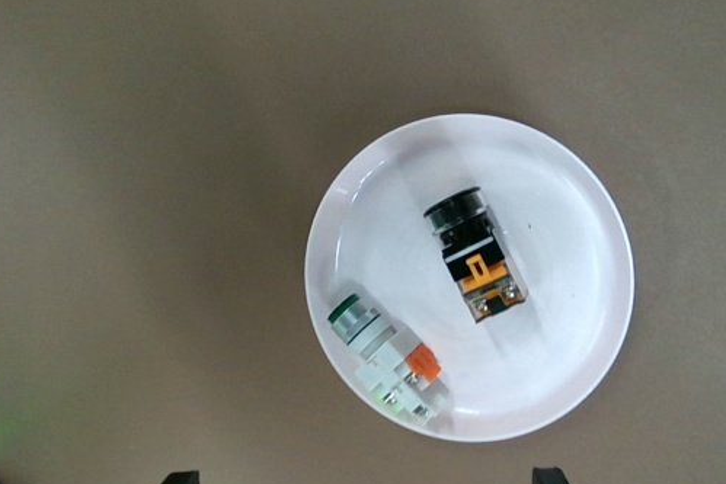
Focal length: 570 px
More than 33cm wide: is that true of the plate? Yes or no?
Answer: No
The green button at (387, 359) is how far from the plate at (575, 236), in cm?
Answer: Roughly 12.3cm
